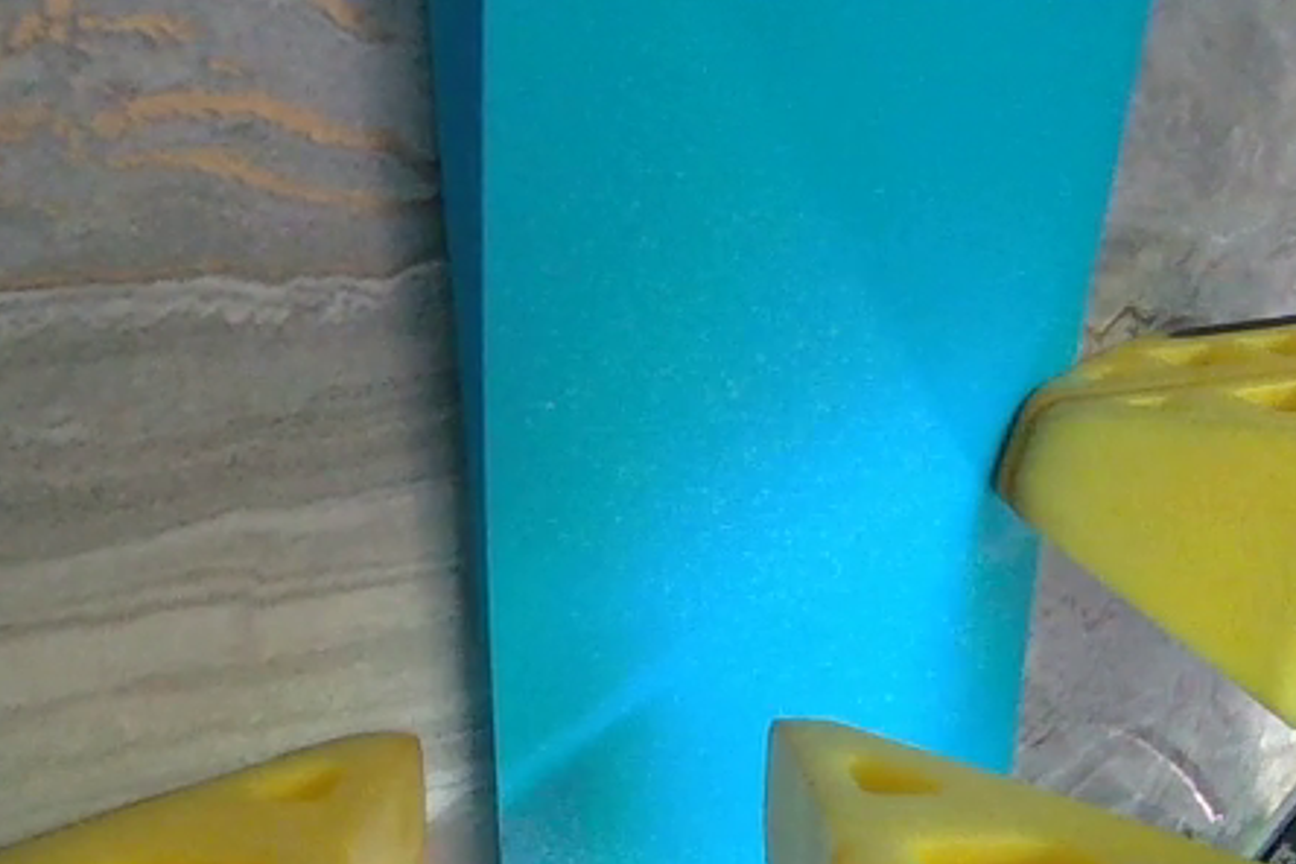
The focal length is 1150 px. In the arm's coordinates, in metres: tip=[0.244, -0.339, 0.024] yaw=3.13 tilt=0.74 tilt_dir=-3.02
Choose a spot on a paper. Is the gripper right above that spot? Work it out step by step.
Paper: pixel (792, 237)
Spot straight below the gripper: (525, 738)
Error right in the picture ≈ 0.032 m
Error up in the picture ≈ 0.039 m
Picture right, in the arm's axes = (cos(yaw), sin(yaw)) = (cos(3.13), sin(3.13)) = (-1.000, 0.012)
Picture up, in the arm's axes = (-sin(yaw), cos(yaw)) = (-0.012, -1.000)
Move = error right × picture right + error up × picture up = 0.032 × (-1.000, 0.012) + 0.039 × (-0.012, -1.000) = (-0.032, -0.039) m
Target = tip + move = (0.244, -0.339) + (-0.032, -0.039) = (0.212, -0.378) m
Distance to move = √((-0.032)² + (-0.039)²) = 0.050 m
Lined up (within 0.02 m)? 0.050 ≥ 0.02, so no
